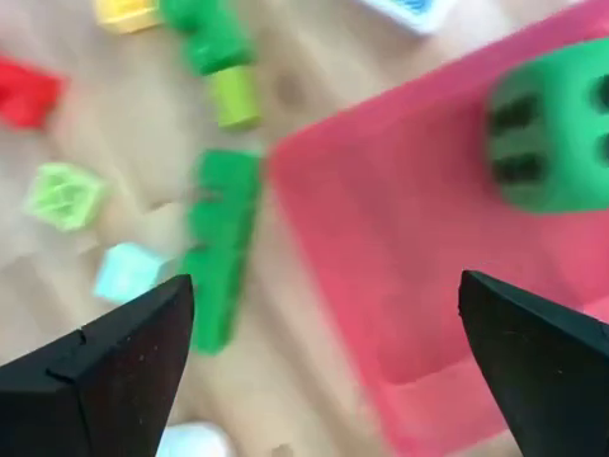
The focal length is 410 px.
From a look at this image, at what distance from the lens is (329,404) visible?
0.937ft

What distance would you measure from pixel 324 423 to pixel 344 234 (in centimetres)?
13.2

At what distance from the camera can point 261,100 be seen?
0.273 meters

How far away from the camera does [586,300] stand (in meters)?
0.273

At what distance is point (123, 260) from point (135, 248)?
0.043ft

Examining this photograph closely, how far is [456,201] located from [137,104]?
0.724ft

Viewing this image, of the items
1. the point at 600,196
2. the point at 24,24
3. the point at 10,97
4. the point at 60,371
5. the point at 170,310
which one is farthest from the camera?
the point at 24,24

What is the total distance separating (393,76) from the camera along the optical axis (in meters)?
0.270

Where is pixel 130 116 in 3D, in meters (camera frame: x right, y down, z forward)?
(-0.117, -0.076, 0.275)

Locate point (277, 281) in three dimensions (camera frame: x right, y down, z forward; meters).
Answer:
(-0.019, 0.035, 0.280)

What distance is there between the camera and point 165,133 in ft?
0.903

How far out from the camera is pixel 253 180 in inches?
9.77

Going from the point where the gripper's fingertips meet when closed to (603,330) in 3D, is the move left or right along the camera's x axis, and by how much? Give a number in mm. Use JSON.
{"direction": "right", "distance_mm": 44}

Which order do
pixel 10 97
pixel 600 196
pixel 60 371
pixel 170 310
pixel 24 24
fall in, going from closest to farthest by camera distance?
pixel 60 371, pixel 170 310, pixel 600 196, pixel 10 97, pixel 24 24

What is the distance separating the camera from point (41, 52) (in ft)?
0.895

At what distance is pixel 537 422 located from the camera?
3.15 inches

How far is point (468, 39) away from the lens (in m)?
0.267

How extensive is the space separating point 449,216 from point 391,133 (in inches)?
2.60

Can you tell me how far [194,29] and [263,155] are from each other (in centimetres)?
8.7

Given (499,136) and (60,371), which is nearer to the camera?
(60,371)

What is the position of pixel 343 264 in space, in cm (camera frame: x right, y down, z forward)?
(2.6, 2.4, 27.7)

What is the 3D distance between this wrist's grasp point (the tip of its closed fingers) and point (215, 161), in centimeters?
16.5

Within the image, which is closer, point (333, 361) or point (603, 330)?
point (603, 330)

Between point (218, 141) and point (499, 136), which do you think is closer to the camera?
point (499, 136)

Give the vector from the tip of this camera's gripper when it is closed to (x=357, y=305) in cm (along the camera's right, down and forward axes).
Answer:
(2.7, 3.4, 17.0)

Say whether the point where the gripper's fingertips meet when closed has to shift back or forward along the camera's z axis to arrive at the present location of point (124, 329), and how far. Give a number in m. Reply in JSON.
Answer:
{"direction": "back", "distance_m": 0.036}

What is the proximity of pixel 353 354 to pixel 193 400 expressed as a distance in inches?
4.56
